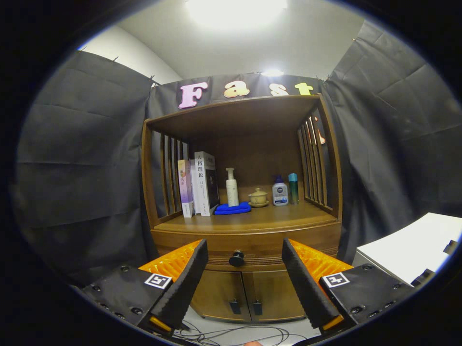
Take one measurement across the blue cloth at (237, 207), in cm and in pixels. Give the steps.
Real size: about 13.4 cm
Opposite edges: (215, 210), (250, 206)
Size in pixels = sqrt((250 - 215)^2 + (210 - 206)^2) = 35 px
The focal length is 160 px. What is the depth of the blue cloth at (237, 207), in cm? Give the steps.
Depth = focal length * real size / size in pixels = 160 * 13.4 / 35 = 61.3 cm
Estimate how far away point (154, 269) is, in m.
0.077
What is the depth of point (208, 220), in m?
0.498
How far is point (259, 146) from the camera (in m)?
0.735
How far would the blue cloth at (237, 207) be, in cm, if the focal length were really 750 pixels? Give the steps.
Depth = focal length * real size / size in pixels = 750 * 13.4 / 35 = 287.1 cm
